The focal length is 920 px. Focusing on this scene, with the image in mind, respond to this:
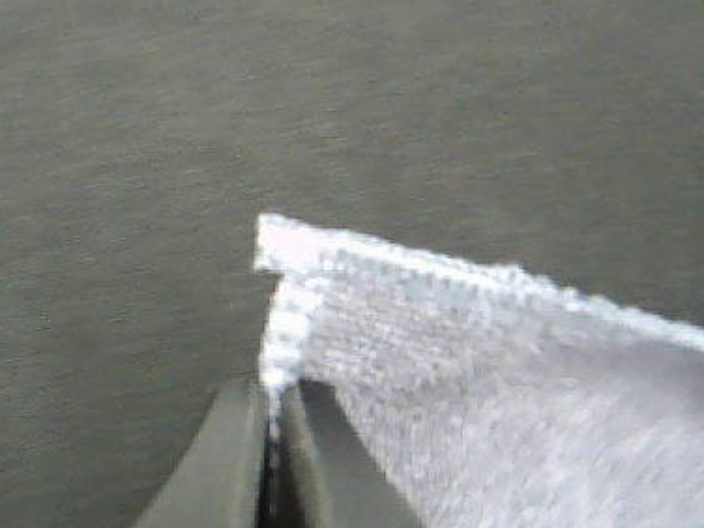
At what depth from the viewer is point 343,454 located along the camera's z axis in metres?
0.098

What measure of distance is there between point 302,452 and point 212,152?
240 millimetres

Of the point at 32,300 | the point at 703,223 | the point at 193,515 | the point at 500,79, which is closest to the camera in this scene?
the point at 193,515

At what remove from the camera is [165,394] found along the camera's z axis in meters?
0.255

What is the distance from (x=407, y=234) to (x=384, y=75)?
0.291 ft

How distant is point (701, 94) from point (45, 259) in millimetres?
254

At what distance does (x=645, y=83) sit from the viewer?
1.219ft

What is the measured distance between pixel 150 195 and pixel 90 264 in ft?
0.118

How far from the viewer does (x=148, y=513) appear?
85 millimetres

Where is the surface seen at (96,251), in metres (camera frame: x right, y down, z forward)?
(-0.081, -0.004, 0.288)

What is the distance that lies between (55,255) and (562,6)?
0.247 m

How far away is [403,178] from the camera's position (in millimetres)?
323

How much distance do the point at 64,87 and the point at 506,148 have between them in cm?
16.8

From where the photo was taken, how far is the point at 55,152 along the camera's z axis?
1.047 feet

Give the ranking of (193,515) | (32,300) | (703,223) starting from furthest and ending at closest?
1. (703,223)
2. (32,300)
3. (193,515)

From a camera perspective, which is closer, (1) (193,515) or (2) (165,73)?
(1) (193,515)

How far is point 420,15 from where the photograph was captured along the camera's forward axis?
39.6cm

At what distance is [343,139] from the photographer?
33.6 centimetres

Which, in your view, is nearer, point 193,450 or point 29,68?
point 193,450

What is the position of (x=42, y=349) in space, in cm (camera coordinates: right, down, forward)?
(-8.9, 2.5, 26.1)

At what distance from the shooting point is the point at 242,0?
0.395 m

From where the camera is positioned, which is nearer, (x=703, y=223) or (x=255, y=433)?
(x=255, y=433)

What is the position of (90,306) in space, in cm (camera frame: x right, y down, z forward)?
(-7.8, 1.3, 27.4)
